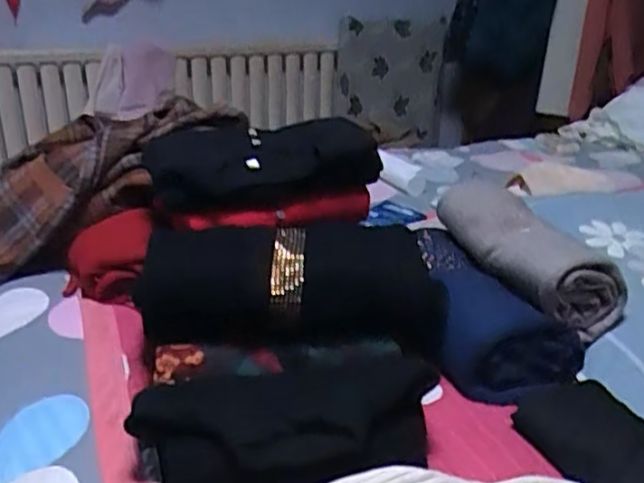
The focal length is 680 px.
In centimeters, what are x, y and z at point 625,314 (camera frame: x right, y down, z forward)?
(33.4, 8.0, 75.6)

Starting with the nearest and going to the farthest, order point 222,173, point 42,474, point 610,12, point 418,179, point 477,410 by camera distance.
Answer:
point 42,474 → point 477,410 → point 222,173 → point 418,179 → point 610,12

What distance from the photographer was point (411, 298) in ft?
2.406

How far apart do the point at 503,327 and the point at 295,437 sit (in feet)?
0.939

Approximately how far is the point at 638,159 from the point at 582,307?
0.811 meters

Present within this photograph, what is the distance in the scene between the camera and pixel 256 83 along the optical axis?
2.309 metres

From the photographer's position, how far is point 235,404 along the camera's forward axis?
58.9cm

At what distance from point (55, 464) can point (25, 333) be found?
24.0 cm

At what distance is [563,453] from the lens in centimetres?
65.3

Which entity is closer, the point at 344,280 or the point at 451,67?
the point at 344,280

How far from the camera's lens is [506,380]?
0.710 meters

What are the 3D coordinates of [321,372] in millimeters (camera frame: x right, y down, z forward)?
(-1, 123, 639)

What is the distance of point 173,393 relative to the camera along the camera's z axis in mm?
614

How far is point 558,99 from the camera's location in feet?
6.251

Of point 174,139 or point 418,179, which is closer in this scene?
point 174,139

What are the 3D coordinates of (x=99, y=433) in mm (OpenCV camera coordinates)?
(-205, 177, 625)

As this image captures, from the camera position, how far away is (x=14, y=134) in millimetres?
1829

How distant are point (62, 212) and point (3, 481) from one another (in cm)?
37.1

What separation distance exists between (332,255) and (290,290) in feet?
0.260

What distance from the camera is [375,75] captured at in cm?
216.8

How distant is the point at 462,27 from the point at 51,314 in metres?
1.716

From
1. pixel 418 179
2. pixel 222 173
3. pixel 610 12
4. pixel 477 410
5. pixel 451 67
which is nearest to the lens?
pixel 477 410
